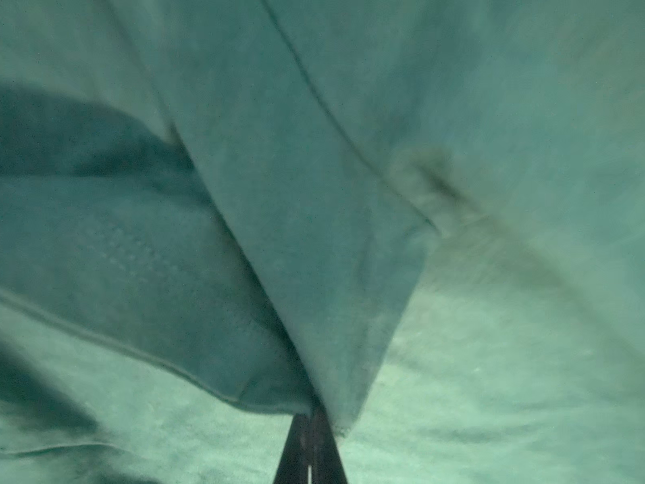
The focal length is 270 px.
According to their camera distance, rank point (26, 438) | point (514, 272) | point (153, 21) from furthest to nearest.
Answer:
point (26, 438) → point (514, 272) → point (153, 21)

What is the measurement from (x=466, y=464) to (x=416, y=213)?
0.483 ft

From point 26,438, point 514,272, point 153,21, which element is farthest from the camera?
point 26,438

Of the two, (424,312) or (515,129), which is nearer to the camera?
(515,129)

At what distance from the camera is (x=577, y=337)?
11.8 cm

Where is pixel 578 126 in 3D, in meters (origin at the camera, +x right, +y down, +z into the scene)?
(0.078, -0.033, 0.088)

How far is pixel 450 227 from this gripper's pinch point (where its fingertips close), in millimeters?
78

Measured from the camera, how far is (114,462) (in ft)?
0.50

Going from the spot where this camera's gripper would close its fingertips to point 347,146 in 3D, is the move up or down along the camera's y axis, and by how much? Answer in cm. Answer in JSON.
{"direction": "up", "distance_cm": 8.2}

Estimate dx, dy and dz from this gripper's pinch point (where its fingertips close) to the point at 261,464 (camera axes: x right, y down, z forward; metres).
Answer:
(-0.031, 0.069, 0.061)

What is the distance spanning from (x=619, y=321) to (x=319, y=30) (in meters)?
0.15

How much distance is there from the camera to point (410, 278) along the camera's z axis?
10.5cm

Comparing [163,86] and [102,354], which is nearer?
[163,86]

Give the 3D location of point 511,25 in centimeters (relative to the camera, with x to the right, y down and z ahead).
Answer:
(5.1, -5.5, 7.8)

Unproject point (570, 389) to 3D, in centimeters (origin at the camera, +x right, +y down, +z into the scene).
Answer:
(11.6, 6.4, 13.1)

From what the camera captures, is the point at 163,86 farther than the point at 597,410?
No

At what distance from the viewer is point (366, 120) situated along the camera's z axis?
8.6 cm

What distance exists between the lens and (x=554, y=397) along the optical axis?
0.13 meters

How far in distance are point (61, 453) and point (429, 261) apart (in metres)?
0.23

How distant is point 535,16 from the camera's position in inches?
3.01

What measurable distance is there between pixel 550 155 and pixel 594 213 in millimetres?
26

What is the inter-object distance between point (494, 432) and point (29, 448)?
247mm

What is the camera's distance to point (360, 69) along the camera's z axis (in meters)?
0.08

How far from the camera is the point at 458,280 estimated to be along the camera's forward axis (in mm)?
108

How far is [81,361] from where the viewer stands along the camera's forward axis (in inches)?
4.74

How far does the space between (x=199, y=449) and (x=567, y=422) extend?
195mm

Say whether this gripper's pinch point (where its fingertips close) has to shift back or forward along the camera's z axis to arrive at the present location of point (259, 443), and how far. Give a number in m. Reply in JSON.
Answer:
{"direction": "forward", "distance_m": 0.054}
